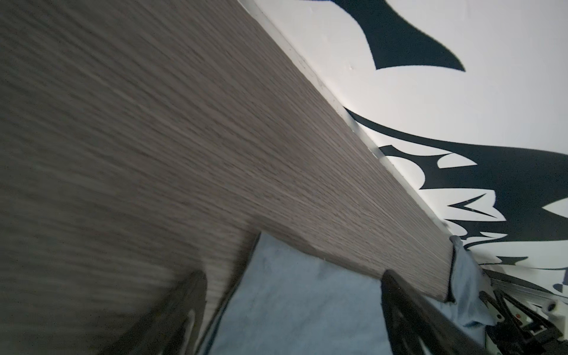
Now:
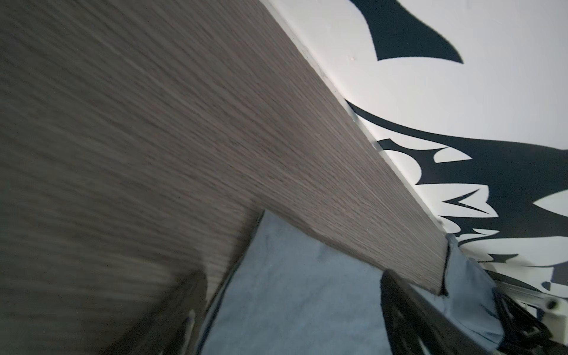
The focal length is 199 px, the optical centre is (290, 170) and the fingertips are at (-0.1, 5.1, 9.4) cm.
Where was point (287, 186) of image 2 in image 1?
[284, 204]
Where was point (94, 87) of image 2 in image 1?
[82, 121]
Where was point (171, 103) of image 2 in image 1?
[162, 130]
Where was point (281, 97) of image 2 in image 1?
[276, 114]
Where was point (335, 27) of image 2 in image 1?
[332, 38]
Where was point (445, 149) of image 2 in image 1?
[449, 155]
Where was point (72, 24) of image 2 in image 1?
[58, 59]
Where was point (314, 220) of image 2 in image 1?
[314, 236]
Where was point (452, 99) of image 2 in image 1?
[454, 107]
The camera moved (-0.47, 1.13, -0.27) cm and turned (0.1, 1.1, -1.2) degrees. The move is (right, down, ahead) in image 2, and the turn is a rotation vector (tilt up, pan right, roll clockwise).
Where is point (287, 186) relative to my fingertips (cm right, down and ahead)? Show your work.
In image 1: (284, 204)
Lens distortion: small
Without the rotation = (284, 204) rotated by (-0.1, -1.1, 1.2) degrees = (279, 204)
Shift in y = 204 − 186 = 18 px
Pixels from centre = 204 − 170 = 34 px
Depth = (focal length × move down − pixels from centre × move ahead) ÷ shift = (199 × 1.13 − 34 × (-0.27)) ÷ 18 = (224.87 − (-9.18)) ÷ 18 = 234.05 ÷ 18 = 13.0 cm
Right of the camera = (x − centre x) × depth ÷ focal length = (287 − 290) × 13.0 ÷ 199 = -0.2 cm
Down from the camera = (y − centre y) × depth ÷ focal length = (186 − 170) × 13.0 ÷ 199 = 1.0 cm
Offset = (right, down, depth) − fingertips = (-0.2, 1.0, 13.0) − (-0.1, 5.1, 9.4) = (-0.1, -4.1, 3.6) cm
Between the fingers? no
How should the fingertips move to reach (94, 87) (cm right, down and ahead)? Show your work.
In image 1: (82, 121)
Lens distortion: small
Without the rotation = (82, 121) rotated by (-0.1, -1.1, 1.2) degrees = (75, 116)
Shift in y = 116 − 87 = 29 px
Pixels from centre = 116 − 170 = -54 px
Depth = (focal length × move down − pixels from centre × move ahead) ÷ shift = (199 × 1.13 − (-54) × (-0.27)) ÷ 29 = (224.87 − 14.58) ÷ 29 = 210.29 ÷ 29 = 7.3 cm
Right of the camera ≈ -7.3 cm
Down from the camera ≈ -2.8 cm
Offset = (right, down, depth) − fingertips = (-7.3, -2.8, 7.3) − (-0.1, 5.1, 9.4) = (-7.2, -7.9, -2.1) cm
Between the fingers? no
